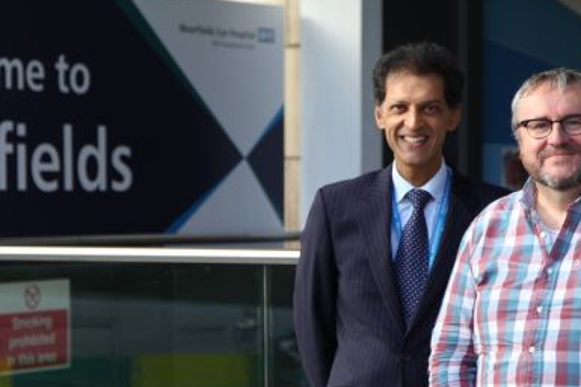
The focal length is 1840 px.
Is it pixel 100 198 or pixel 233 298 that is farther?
pixel 100 198

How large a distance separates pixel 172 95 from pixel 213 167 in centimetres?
44

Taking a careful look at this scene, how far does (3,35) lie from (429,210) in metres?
4.83

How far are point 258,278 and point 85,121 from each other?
2965 millimetres

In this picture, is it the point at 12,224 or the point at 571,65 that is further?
the point at 571,65

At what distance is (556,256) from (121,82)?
19.0ft

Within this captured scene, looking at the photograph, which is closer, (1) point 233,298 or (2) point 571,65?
(1) point 233,298

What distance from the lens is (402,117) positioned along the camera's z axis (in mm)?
3862

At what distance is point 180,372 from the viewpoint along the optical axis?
6.73m

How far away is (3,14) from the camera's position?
8.46 meters

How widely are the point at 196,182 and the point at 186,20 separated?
84cm

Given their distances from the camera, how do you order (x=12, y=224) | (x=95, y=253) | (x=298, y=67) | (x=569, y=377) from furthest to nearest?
(x=298, y=67) > (x=12, y=224) > (x=95, y=253) > (x=569, y=377)

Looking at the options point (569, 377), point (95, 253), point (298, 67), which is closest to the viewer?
point (569, 377)

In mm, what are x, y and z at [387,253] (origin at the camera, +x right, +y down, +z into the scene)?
(203, 125, 3864)

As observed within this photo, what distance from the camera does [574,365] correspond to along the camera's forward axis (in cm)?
338

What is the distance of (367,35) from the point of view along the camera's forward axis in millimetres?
10126

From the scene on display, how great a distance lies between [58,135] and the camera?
8618mm

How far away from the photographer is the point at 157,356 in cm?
681

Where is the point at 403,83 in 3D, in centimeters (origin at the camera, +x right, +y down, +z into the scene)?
(24, -23, 388)

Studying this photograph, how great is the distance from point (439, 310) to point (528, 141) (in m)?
0.47

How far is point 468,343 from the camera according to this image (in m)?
3.60

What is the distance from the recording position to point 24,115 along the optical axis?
8.47m

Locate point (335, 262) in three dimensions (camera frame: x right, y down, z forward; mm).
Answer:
(98, 148, 3968)
